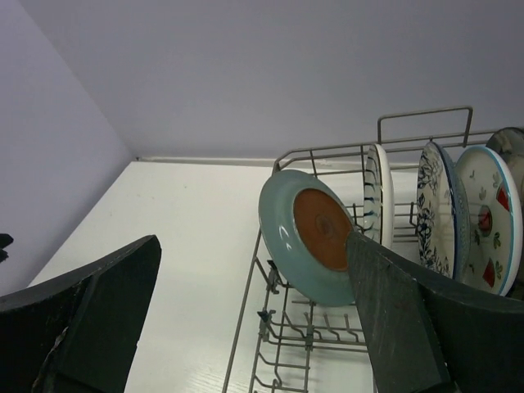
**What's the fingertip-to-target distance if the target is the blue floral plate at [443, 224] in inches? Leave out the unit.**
14.9

